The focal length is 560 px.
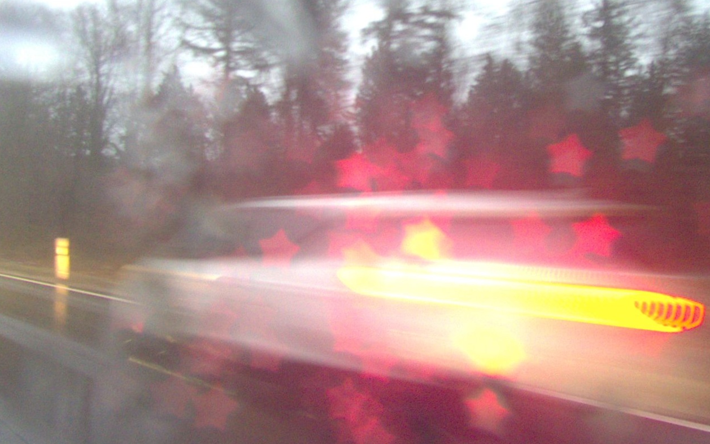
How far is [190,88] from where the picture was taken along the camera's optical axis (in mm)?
34473

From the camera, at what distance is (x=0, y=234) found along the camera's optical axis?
3905 centimetres

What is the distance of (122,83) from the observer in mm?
47341

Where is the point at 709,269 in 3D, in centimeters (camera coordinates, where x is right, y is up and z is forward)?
(148, -19, 225)

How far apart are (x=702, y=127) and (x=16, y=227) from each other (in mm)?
44698

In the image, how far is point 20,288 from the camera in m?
13.4

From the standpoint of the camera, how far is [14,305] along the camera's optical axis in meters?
10.5

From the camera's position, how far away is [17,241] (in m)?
35.6

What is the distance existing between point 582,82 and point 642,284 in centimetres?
843

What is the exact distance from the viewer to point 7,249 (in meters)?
34.6

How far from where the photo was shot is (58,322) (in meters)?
15.6

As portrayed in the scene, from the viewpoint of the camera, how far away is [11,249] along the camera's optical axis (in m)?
34.5

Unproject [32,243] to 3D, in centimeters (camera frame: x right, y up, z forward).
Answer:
(-1944, -122, 3612)

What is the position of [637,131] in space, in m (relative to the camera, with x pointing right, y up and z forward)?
(1.38, 0.43, 2.64)

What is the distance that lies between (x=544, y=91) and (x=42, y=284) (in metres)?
14.3
